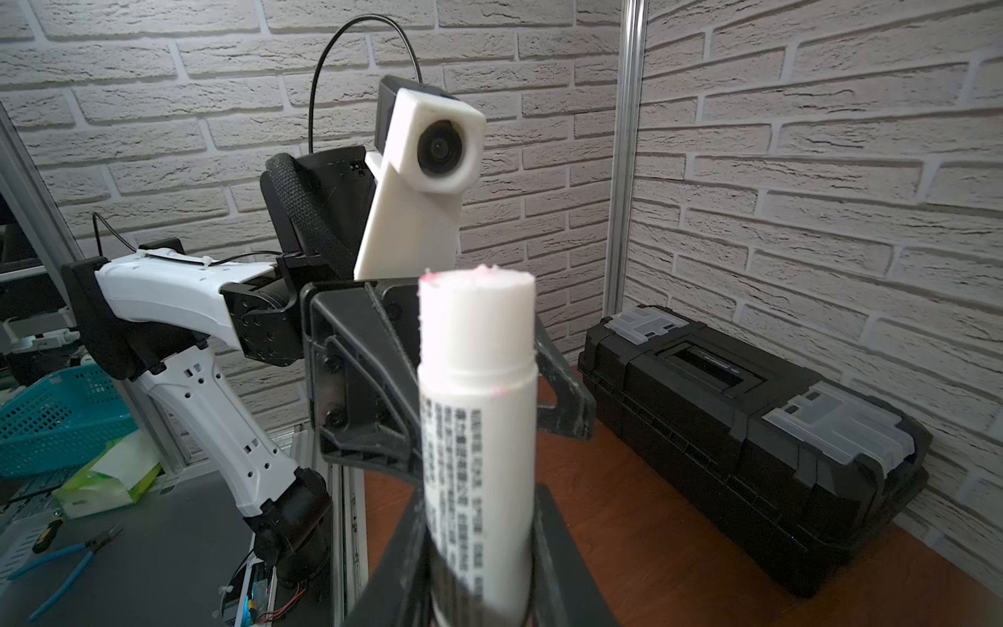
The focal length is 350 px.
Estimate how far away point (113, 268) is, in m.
0.294
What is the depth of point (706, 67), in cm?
63.4
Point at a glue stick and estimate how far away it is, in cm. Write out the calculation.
Position in the image: (478, 356)
Edge pixels: (422, 446), (534, 446)
Size in pixels = 534 - 422 = 112 px
Real size ≈ 2.1 cm
Depth = focal length × real size / size in pixels = 350 × 2.1 / 112 = 6.6 cm
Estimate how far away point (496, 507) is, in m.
0.064
